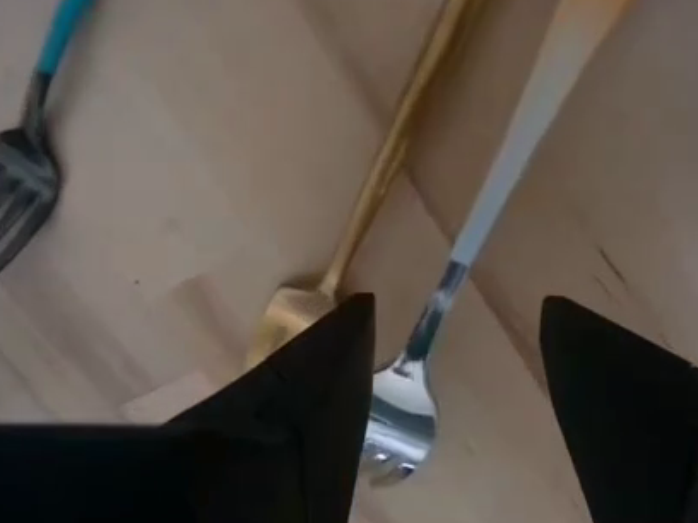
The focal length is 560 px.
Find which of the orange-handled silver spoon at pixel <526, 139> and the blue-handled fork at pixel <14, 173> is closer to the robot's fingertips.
orange-handled silver spoon
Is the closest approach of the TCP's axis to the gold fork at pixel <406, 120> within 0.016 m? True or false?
False
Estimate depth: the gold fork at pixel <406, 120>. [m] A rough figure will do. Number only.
0.13
